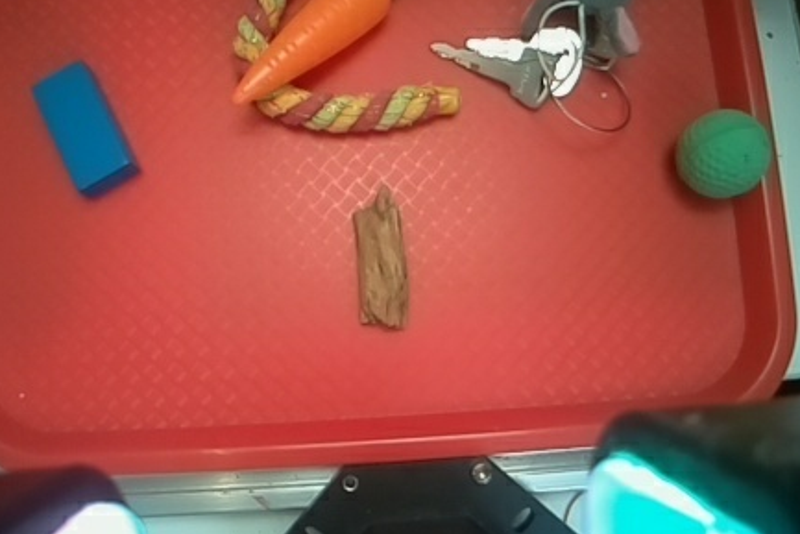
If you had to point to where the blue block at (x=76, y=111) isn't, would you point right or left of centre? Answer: Right
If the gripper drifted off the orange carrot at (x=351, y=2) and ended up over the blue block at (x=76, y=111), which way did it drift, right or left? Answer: Left
